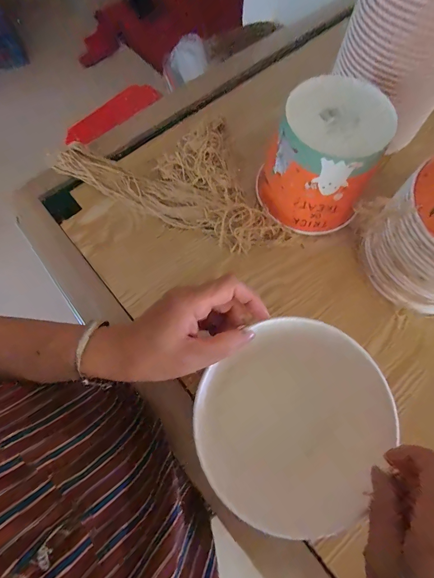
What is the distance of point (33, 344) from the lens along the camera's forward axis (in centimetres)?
28.7

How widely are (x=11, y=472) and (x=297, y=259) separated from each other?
38.9 cm

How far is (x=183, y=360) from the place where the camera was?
24.5 centimetres

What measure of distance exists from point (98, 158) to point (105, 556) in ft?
1.62

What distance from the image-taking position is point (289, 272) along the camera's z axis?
438 millimetres

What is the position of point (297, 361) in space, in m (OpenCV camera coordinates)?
(0.088, 0.080, 0.335)

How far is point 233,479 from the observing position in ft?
0.96

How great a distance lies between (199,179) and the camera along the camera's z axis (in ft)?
1.45

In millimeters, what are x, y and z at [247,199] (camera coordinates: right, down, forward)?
(45, -133, 456)

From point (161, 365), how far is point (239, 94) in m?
0.50

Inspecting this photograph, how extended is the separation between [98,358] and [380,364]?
34.2cm

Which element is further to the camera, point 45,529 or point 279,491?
point 279,491

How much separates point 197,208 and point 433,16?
0.38m

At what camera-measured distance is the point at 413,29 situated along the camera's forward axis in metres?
0.40

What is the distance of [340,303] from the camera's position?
1.386 feet

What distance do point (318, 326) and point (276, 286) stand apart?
6.42 inches

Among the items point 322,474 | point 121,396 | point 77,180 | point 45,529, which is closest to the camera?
point 45,529

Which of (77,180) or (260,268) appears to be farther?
(77,180)

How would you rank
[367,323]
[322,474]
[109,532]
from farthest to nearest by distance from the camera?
[367,323], [322,474], [109,532]

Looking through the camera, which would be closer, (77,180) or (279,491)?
(279,491)

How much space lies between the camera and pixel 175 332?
0.800 feet

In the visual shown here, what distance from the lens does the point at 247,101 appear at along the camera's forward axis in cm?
53.0

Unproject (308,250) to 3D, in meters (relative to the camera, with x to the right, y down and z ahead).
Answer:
(0.134, -0.057, 0.446)
